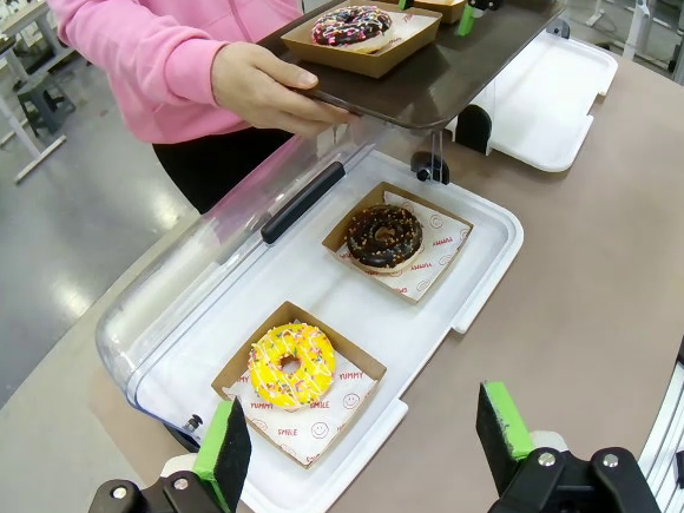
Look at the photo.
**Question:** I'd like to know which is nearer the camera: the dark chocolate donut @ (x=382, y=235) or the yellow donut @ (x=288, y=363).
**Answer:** the yellow donut

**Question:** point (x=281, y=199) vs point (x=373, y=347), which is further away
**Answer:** point (x=373, y=347)

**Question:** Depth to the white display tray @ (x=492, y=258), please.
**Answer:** about 503mm

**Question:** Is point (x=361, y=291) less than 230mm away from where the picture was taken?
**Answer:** no

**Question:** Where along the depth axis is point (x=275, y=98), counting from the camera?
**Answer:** about 378mm

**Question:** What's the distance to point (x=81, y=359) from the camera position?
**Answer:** about 1448mm

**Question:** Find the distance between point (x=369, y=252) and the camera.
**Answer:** about 508mm

